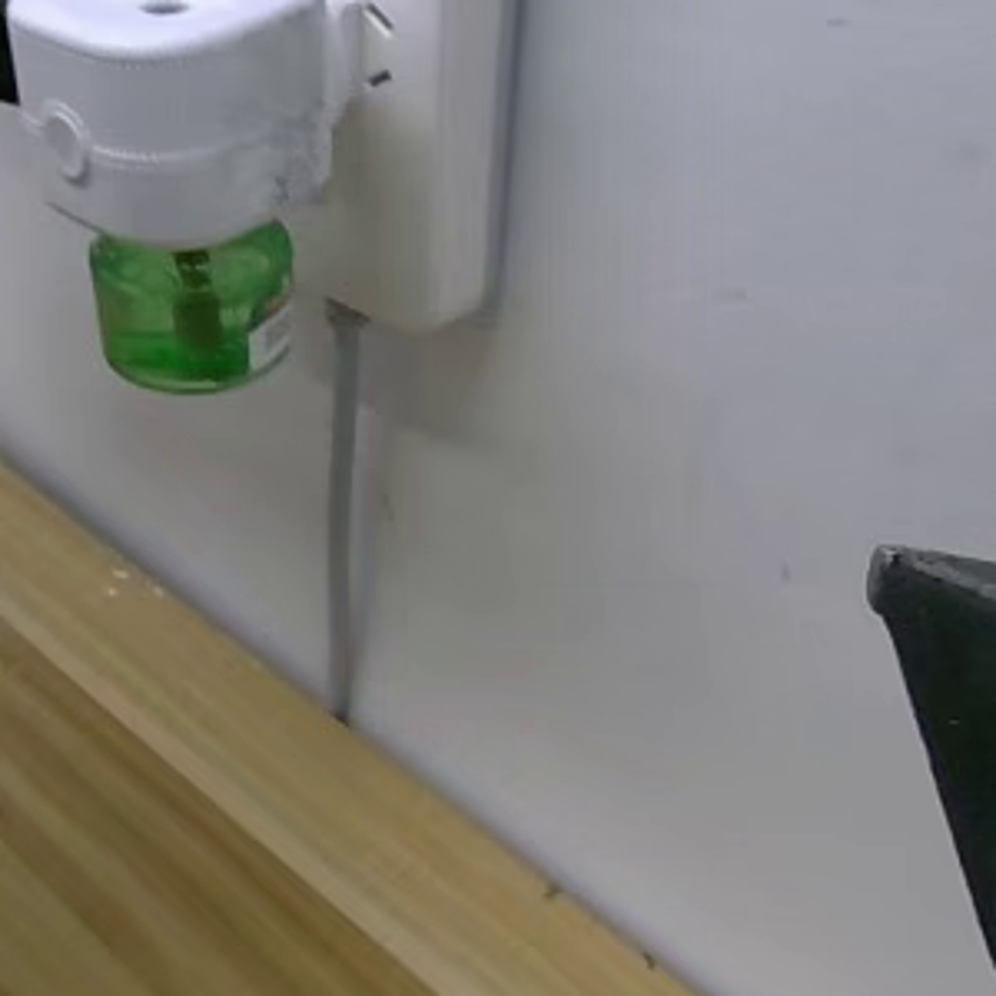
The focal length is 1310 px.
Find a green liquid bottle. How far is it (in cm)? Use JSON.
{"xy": [194, 320], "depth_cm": 25.6}
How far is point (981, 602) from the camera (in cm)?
9.0
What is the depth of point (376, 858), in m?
0.41
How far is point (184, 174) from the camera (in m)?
0.23
